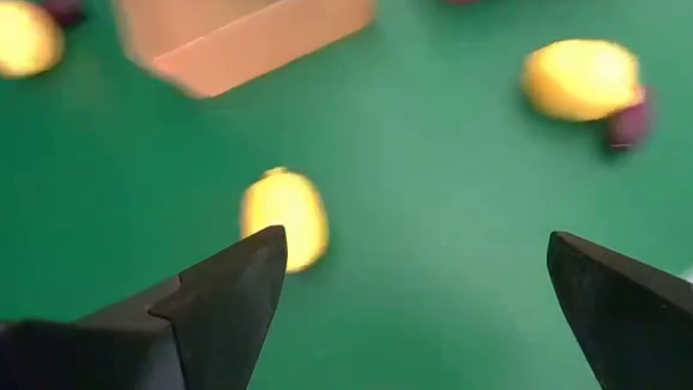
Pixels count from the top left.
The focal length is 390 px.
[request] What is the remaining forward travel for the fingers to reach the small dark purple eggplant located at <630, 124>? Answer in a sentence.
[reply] The along-axis distance from the fingertips to the small dark purple eggplant located at <630, 124> works out to 6.1 inches.
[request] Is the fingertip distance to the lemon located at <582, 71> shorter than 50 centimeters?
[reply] yes
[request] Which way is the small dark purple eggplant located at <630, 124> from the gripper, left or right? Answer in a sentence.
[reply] In this image, the small dark purple eggplant located at <630, 124> sits on the gripper's right.
